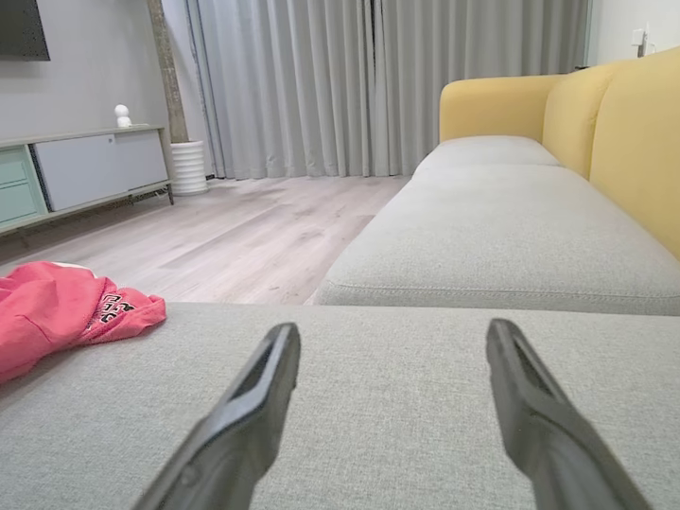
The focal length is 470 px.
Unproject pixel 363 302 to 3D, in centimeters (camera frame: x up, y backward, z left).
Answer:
(-6.8, -66.7, -3.4)

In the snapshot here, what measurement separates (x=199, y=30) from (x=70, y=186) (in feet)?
6.98

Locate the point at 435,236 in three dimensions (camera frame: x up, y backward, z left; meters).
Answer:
(0.031, -0.768, -0.159)

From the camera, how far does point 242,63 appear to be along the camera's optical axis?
13.143 feet

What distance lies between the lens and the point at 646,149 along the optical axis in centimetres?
95.3

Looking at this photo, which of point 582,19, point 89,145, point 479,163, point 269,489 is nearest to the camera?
point 269,489

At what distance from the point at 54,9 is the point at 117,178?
1.01 m

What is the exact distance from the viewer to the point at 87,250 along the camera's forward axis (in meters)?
2.31

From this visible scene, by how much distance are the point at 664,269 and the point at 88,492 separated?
71.0cm

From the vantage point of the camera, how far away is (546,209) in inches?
35.09

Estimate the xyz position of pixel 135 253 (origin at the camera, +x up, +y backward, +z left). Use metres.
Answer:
(0.003, -2.220, 0.922)

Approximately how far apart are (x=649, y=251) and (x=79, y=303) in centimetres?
76.2

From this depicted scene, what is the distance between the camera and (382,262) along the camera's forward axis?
28.00 inches

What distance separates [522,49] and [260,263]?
8.781 feet

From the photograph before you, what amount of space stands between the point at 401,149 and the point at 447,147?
1495 millimetres

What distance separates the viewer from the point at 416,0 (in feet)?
11.47

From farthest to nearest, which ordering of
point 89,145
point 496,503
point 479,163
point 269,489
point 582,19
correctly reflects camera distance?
point 582,19 → point 89,145 → point 479,163 → point 269,489 → point 496,503

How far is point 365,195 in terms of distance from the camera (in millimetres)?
3146

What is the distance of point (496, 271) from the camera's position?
0.64m

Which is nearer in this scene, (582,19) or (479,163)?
(479,163)

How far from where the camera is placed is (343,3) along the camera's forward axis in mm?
3651

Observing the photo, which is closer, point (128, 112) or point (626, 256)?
point (626, 256)

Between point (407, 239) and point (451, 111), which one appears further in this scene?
point (451, 111)
